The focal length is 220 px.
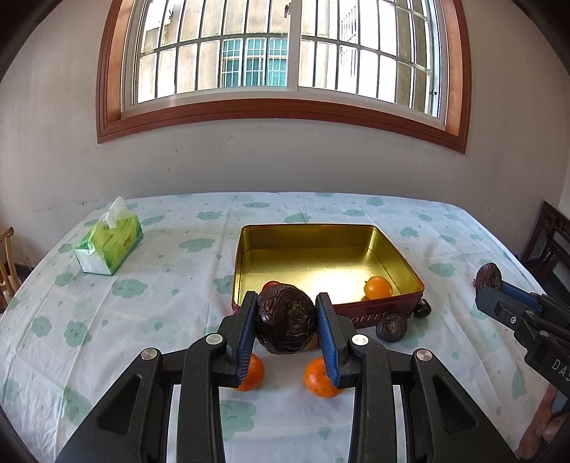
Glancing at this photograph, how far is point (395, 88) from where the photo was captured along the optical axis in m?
0.75

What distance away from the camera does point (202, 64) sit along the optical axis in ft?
2.15

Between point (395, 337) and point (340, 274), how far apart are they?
0.14 m

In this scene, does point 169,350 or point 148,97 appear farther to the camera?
point 148,97

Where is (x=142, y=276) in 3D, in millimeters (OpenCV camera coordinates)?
(-237, 57, 301)

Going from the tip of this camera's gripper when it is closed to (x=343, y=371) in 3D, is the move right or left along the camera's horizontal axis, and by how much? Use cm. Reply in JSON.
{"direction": "right", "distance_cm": 2.1}

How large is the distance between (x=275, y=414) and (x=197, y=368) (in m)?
0.15

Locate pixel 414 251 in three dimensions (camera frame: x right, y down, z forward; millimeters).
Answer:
(265, 21, 398)

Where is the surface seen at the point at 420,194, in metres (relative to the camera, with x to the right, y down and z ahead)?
(0.571, -0.200, 0.792)

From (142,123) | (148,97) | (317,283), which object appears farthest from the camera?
(148,97)

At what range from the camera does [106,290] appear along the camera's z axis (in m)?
0.26

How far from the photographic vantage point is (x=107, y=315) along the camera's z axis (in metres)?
0.22

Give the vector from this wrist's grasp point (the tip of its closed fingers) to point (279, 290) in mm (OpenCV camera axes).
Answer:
(-3, -10, -22)

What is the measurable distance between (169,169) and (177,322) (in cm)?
63.2

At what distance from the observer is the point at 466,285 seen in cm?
30.4

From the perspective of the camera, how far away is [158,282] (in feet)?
0.96

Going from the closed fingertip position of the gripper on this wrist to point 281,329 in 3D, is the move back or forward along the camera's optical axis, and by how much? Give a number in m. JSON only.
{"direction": "back", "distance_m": 0.033}

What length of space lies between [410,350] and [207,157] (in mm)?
749

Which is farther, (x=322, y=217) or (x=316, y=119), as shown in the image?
(x=316, y=119)

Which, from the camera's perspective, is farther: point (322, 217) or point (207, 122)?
point (207, 122)

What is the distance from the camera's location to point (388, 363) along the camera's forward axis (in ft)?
0.21

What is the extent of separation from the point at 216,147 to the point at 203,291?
546mm

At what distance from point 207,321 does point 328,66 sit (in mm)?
1002

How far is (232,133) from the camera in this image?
639 millimetres

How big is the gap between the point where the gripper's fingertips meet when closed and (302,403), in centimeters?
12.6

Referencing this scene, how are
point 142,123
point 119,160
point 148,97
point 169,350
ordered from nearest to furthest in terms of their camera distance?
point 169,350
point 142,123
point 119,160
point 148,97

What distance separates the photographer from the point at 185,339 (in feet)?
0.71
